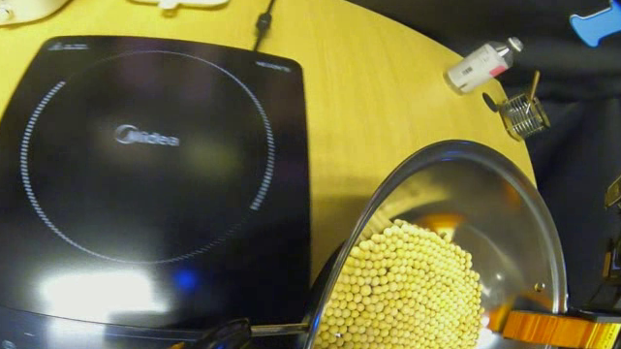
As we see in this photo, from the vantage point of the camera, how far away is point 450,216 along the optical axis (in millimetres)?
243

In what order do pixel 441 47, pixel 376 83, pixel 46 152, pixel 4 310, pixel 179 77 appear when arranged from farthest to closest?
pixel 441 47 → pixel 376 83 → pixel 179 77 → pixel 46 152 → pixel 4 310

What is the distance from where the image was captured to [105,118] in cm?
20.6

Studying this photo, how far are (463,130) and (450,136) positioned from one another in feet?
0.186

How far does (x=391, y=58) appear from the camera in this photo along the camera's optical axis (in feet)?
1.564

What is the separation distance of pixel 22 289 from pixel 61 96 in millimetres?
184

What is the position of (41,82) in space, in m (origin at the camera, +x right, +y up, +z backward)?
(-0.228, 0.109, -0.189)

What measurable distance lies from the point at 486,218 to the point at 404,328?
12.9 cm

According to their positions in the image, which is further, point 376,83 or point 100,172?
point 376,83

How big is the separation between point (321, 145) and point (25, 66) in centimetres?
35.9

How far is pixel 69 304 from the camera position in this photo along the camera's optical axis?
14.1 centimetres

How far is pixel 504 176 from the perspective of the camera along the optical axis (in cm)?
21.0

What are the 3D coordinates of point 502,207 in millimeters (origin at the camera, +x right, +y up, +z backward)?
(169, -24, -232)

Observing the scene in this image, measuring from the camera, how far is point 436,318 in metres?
0.216

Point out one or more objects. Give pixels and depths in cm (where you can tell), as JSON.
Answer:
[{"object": "steel pot", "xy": [475, 215], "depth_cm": 24.4}, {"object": "small bottle", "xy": [482, 64]}, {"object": "stick", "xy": [535, 84]}, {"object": "black induction cooktop", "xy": [143, 176], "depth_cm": 20.2}]

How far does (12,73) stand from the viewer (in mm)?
209

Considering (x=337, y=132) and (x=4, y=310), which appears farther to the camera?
(x=337, y=132)

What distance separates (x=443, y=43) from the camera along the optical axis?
1.970 feet
